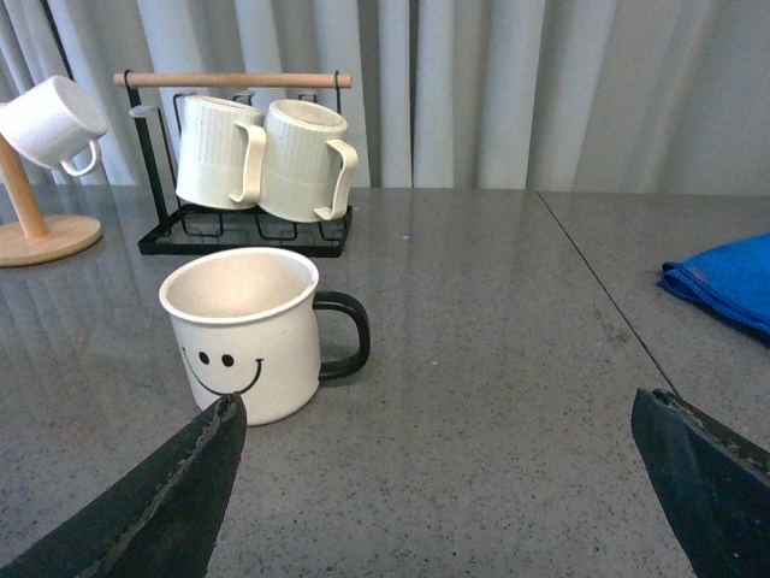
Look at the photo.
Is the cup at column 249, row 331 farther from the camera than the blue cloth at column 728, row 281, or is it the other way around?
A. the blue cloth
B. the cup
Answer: A
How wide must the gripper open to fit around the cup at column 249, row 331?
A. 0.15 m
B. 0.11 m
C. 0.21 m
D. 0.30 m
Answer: B
